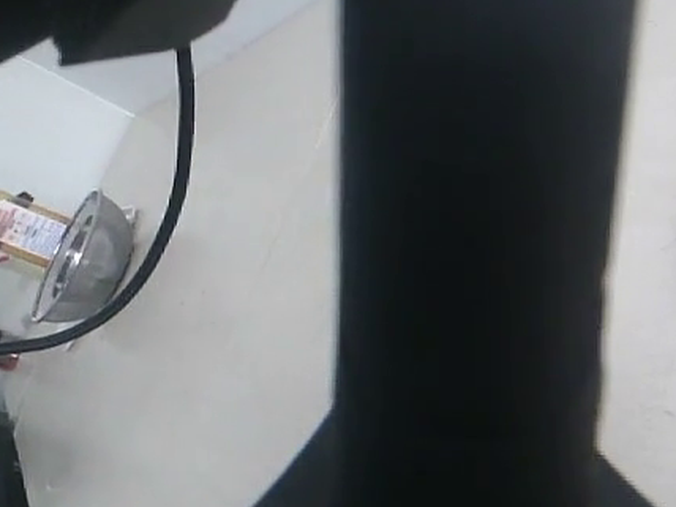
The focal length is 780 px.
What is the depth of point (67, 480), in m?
0.842
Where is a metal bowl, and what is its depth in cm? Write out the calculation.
Location: (89, 264)
Edges: (61, 321), (117, 208)
Size in the image = √((117 - 61)² + (321 - 208)²) = 126 px
True size ≈ 16.8 cm
Distance = focal length × true size / size in the image = 780 × 16.8 / 126 = 104.0 cm
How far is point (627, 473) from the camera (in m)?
0.273
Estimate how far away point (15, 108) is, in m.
1.452
